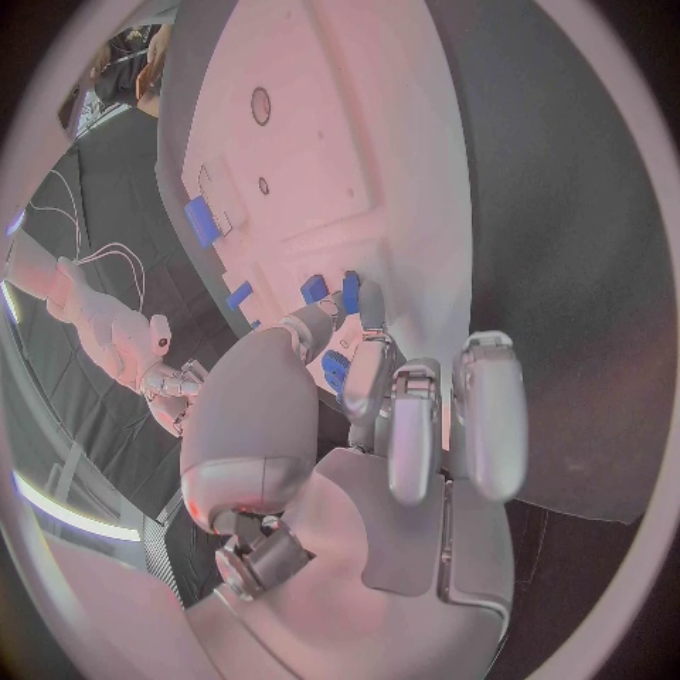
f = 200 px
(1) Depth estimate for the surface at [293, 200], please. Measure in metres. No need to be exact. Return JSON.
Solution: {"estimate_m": 0.12}
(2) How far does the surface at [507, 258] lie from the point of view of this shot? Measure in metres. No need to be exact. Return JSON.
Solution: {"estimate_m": 0.07}
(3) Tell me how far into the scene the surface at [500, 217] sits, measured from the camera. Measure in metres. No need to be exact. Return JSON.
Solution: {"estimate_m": 0.06}
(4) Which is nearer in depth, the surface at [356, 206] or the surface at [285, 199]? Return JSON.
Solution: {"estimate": "surface at [356, 206]"}
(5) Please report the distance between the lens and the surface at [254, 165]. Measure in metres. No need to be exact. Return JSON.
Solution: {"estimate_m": 0.12}
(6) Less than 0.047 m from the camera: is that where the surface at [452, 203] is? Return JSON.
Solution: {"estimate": false}
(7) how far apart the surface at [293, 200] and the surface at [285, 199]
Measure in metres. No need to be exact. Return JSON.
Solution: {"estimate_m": 0.01}
